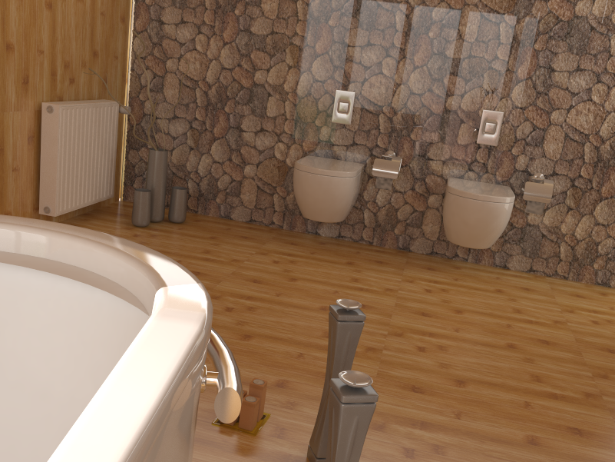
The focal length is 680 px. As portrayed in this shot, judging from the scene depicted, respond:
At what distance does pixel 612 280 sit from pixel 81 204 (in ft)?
10.4

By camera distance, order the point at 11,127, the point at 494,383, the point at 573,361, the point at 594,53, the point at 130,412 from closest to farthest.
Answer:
the point at 130,412
the point at 494,383
the point at 573,361
the point at 11,127
the point at 594,53

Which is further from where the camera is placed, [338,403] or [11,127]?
[11,127]

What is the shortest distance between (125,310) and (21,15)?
8.65ft

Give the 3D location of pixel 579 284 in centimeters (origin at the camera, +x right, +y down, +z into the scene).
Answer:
(162, 32, 413)

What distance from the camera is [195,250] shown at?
3.75 meters

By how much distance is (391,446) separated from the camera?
2.03 m

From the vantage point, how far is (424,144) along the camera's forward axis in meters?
4.18

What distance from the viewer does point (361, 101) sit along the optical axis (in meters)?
4.20

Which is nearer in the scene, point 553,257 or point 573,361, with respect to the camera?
point 573,361

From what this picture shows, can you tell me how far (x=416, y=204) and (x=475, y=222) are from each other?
58 cm

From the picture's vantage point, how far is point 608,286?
414 cm

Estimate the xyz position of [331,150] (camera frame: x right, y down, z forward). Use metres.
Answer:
(0.15, -0.51, 4.30)

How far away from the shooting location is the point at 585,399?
255 cm

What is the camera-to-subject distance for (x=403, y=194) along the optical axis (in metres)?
4.27

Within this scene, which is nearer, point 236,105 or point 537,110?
point 537,110

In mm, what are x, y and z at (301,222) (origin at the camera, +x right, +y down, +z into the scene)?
(-41, -54, 4437)

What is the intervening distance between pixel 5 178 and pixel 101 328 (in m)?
2.45

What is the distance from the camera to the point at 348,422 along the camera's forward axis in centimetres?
133

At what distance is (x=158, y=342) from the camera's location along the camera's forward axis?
91cm

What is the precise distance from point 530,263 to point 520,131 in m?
0.80

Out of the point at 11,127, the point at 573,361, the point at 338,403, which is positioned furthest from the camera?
the point at 11,127

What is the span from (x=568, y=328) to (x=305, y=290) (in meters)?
1.28
